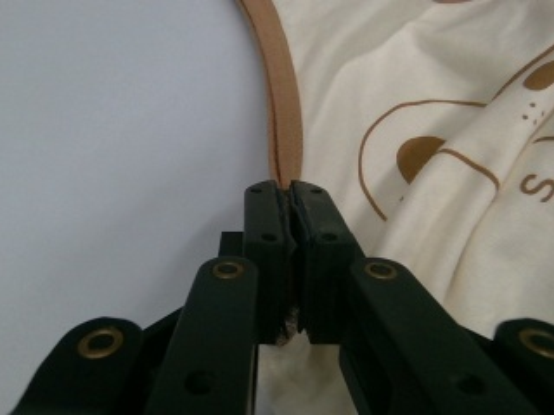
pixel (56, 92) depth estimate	13.3 centimeters
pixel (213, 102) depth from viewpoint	13.4 centimeters
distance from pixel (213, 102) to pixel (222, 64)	1.8 centimeters
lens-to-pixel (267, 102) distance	12.7 centimeters
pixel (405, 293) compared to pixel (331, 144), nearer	Pixel (405, 293)
